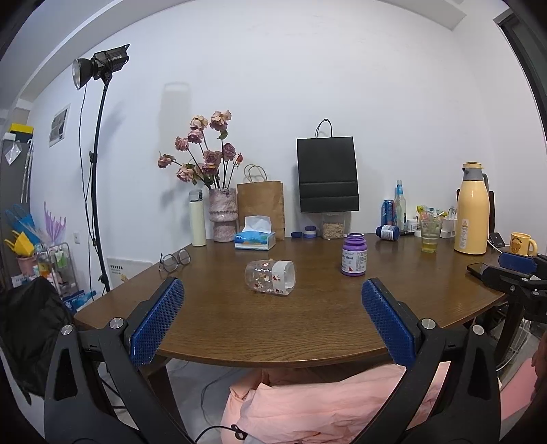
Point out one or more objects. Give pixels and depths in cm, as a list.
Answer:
- purple bottle (354, 254): 46.6 cm
- table (239, 328): 29.3 cm
- cup (270, 277): 39.6 cm

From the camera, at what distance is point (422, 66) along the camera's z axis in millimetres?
846

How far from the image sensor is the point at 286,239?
953 mm

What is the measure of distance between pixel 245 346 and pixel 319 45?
1368 millimetres

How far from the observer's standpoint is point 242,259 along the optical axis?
0.666m

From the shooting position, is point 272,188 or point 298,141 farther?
point 272,188

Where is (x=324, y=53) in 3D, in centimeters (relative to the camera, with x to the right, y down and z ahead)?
(29.5, -93.2, 89.6)

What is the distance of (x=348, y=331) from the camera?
0.266m

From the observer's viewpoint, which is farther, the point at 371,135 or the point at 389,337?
the point at 371,135

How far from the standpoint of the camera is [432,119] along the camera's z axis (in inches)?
35.09

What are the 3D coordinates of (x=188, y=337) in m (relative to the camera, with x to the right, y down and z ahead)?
(-0.125, 0.180, 0.261)

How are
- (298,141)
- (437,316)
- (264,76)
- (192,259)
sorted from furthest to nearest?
(264,76)
(298,141)
(192,259)
(437,316)

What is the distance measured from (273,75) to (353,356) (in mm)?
1183

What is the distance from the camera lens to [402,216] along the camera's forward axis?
0.922 metres

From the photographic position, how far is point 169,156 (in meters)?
0.849

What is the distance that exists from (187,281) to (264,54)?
1172 mm

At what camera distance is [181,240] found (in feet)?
3.450

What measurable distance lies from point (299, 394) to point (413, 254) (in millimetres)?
582
